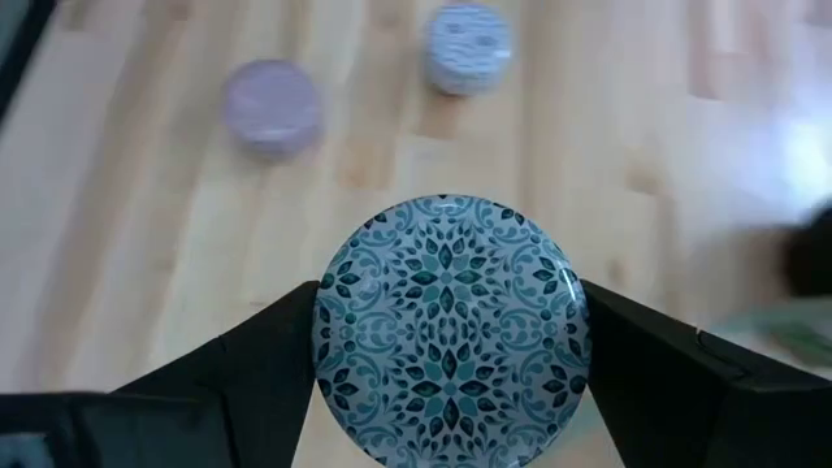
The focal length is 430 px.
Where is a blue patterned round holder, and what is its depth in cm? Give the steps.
Location: (451, 337)
Opposite edges: (313, 331), (588, 331)
Size in the image = 588 − 313 = 275 px
True size ≈ 5.8 cm
Depth = focal length × true size ÷ size in the image = 430 × 5.8 ÷ 275 = 9.1 cm
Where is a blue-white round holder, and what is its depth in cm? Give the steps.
Location: (469, 34)
Opposite edges: (426, 45), (511, 53)
Size in the image = √((511 − 426)² + (53 − 45)²) = 85 px
True size ≈ 6.2 cm
Depth = focal length × true size ÷ size in the image = 430 × 6.2 ÷ 85 = 31.4 cm
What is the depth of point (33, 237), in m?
0.28
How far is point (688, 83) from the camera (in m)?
0.36
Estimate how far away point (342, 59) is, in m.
0.33
